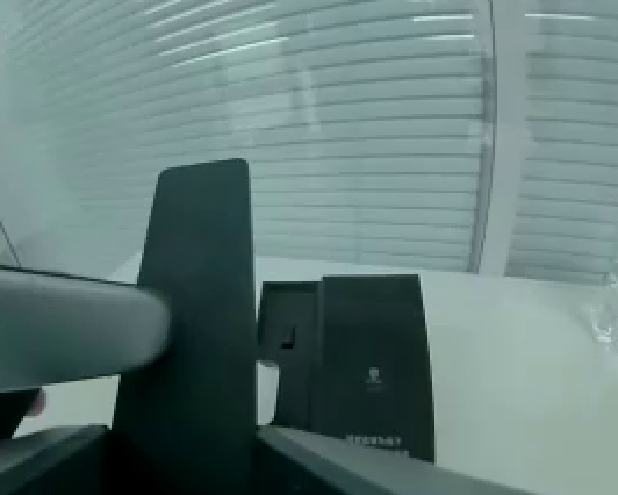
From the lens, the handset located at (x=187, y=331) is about 11 cm away.
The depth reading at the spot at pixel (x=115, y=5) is 41 cm.
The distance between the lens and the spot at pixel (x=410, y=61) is 39 cm.
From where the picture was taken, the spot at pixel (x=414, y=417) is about 20 cm away.
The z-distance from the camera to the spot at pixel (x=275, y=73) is 43 cm.
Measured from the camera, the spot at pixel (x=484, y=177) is 42 cm away.
